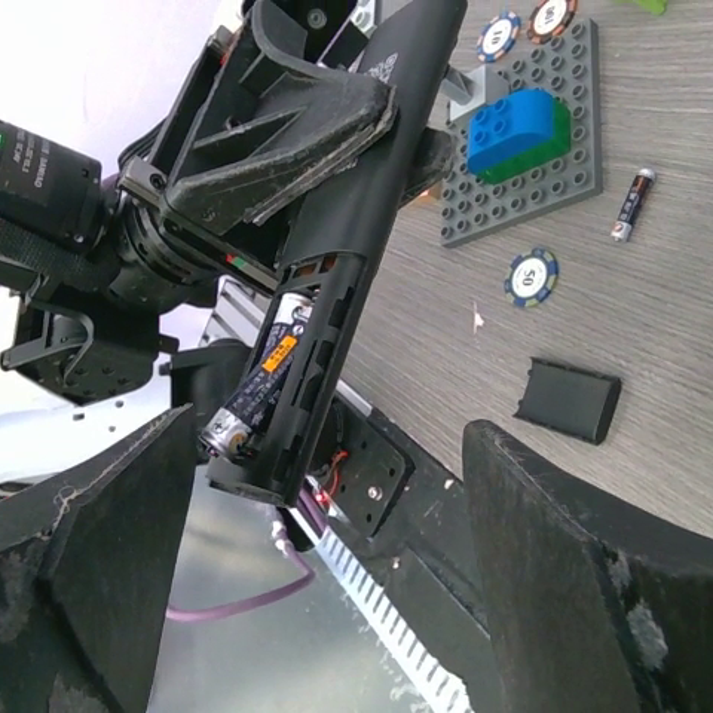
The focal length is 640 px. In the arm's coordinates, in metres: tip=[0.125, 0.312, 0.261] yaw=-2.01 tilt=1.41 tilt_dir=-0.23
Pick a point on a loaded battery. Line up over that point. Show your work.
Loaded battery: at (241, 416)
Going straight down, the gripper lands at: (326, 431)
Offset right in the image ≈ -0.016 m
Offset up in the image ≈ 0.005 m
Image right, in the arm's axes = (cos(yaw), sin(yaw)) = (cos(-2.01), sin(-2.01)) = (-0.425, -0.905)
Image up, in the arm's axes = (-sin(yaw), cos(yaw)) = (0.905, -0.425)
Move = offset right * image right + offset up * image up = -0.016 * (-0.425, -0.905) + 0.005 * (0.905, -0.425) = (0.011, 0.012) m
New position = tip + move = (0.125, 0.312) + (0.011, 0.012) = (0.136, 0.324) m
Distance to move = sqrt(0.011^2 + 0.012^2) = 0.016 m
Lined up already (within 0.02 m)? 0.016 < 0.02, so yes
